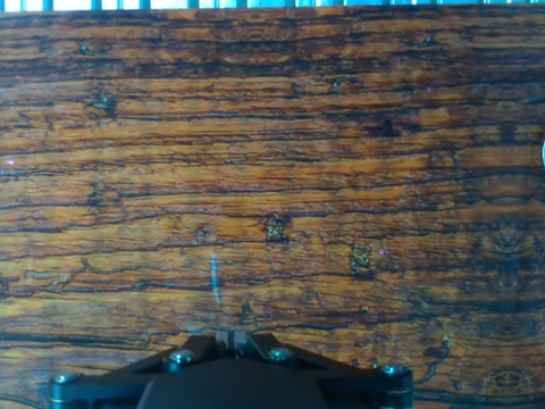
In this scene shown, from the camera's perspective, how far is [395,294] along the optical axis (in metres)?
0.447

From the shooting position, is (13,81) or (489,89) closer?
(13,81)

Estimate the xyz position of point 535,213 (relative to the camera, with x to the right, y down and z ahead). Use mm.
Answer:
(223, 7, 452)

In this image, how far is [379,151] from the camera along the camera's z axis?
0.441m

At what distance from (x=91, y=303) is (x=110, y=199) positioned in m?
0.090

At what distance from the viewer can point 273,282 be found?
439 mm

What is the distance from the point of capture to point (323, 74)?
43.4cm

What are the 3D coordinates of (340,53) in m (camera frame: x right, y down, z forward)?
(0.056, -0.126, 0.434)

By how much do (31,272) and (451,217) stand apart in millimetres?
359

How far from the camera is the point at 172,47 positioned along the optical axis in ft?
1.391

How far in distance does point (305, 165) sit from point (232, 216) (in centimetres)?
7.6

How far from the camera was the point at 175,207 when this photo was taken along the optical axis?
431 millimetres

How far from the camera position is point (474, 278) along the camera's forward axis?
45.1cm

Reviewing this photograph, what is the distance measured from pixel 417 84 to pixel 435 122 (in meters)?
0.035

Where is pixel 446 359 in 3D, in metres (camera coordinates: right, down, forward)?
(0.149, 0.132, 0.452)

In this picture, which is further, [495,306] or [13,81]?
[495,306]

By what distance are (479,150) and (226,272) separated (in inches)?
9.36

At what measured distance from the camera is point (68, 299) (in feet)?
1.401

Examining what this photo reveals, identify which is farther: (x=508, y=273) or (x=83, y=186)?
(x=508, y=273)

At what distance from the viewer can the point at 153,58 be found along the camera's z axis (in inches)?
16.67

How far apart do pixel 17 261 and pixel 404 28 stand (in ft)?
1.245
